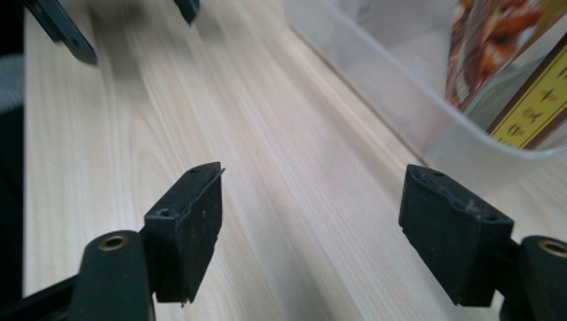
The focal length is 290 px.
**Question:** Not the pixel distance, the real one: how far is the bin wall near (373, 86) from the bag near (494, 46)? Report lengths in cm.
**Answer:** 6.8 centimetres

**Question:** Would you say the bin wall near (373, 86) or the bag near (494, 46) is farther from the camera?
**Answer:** the bin wall

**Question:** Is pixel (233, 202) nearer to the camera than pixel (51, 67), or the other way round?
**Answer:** pixel (233, 202)

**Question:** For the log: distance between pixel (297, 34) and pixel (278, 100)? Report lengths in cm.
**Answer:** 8.1 centimetres

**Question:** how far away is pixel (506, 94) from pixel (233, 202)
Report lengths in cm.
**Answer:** 14.8 centimetres

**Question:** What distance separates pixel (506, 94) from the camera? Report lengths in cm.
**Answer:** 13.8 centimetres

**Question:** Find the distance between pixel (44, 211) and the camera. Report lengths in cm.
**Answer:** 16.4 centimetres

